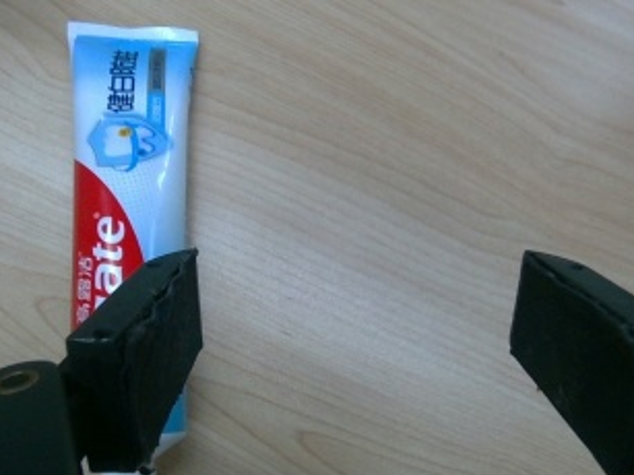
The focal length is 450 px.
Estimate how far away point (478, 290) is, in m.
0.207
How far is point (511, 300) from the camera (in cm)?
20.8
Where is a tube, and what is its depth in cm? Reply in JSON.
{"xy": [129, 176], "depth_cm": 17.1}
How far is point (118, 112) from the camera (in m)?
0.185
